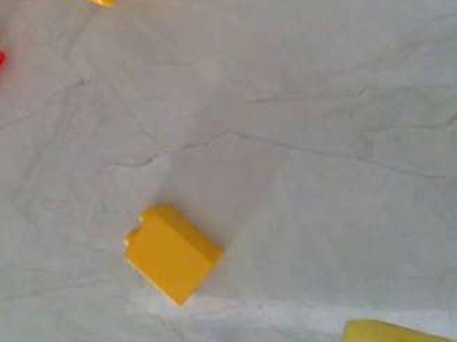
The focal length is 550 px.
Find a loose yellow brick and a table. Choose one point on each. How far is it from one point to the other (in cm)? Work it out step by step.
Loose yellow brick: at (172, 252), depth ≈ 26.2 cm
Table: at (381, 86), depth ≈ 22.2 cm
Difference in the image plane ≈ 11.2 cm
Depth difference = 26.2 − 22.2 = 4.0 cm
Straight-line distance = √(difference in the image plane² + depth difference²) = √(11.2² + 4.0²) = 11.9 cm
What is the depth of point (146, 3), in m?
0.263
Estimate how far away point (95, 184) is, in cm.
29.4
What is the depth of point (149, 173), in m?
0.278
